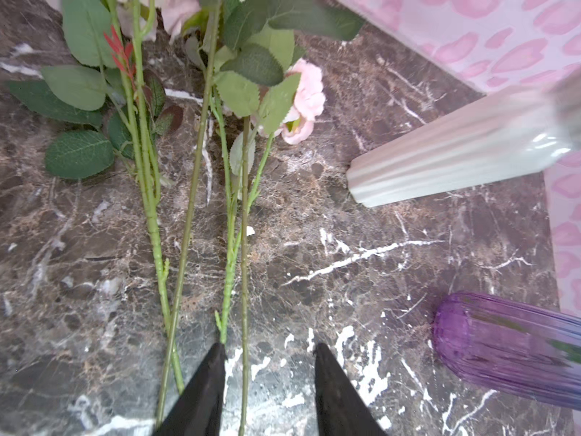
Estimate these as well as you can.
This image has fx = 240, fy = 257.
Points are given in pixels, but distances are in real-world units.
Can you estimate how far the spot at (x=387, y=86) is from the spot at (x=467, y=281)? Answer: 301 mm
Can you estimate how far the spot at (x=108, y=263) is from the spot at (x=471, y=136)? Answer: 271 mm
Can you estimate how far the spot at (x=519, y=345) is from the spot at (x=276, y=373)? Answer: 256 mm
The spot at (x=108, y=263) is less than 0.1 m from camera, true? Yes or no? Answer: No
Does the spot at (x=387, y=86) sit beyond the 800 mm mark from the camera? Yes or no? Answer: No
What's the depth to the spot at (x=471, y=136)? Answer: 185 mm
